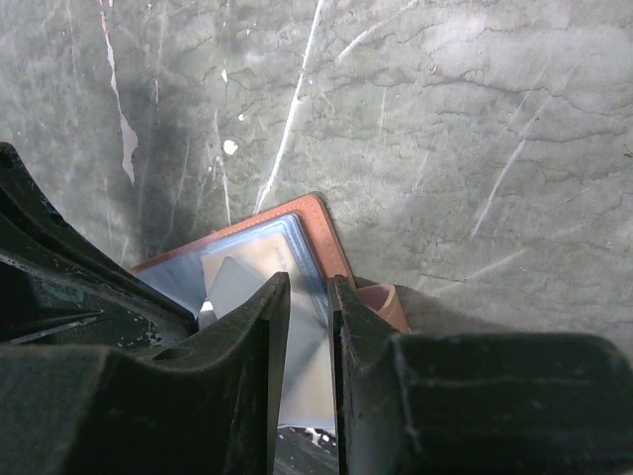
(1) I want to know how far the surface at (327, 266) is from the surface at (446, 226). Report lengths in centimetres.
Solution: 5 centimetres
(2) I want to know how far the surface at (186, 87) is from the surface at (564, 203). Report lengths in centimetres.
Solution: 15 centimetres
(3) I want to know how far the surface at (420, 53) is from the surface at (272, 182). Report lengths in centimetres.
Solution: 8 centimetres
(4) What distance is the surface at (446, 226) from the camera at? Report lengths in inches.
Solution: 5 inches
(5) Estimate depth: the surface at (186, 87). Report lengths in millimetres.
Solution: 172 millimetres
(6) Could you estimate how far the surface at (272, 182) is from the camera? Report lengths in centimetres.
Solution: 16 centimetres
